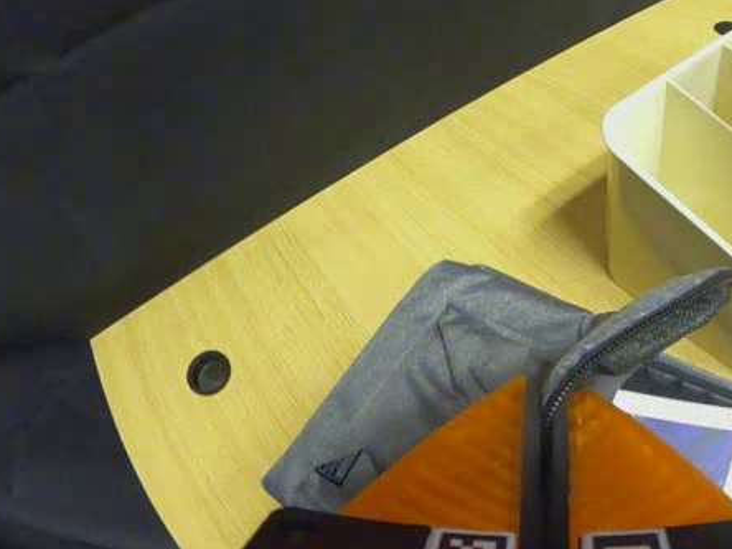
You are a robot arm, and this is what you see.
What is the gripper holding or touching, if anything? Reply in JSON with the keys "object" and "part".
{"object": "grey fabric pouch", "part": "zippered edge"}
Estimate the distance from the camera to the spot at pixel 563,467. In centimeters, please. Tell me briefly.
Maybe 10.1 cm.
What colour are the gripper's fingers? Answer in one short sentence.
The gripper's fingers are orange and black.
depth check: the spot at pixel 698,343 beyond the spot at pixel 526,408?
yes
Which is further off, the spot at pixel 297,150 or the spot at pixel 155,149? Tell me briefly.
The spot at pixel 297,150, by depth.
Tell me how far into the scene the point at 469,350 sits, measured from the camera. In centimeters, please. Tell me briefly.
I'd estimate 44.3 cm.
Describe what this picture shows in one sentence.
A gripper with orange fingers is at a grey zippered fabric pouch on a light wooden table, with a pale divided container nearby.
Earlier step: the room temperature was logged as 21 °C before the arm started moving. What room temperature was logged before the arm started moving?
21 °C
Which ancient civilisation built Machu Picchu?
The Inca
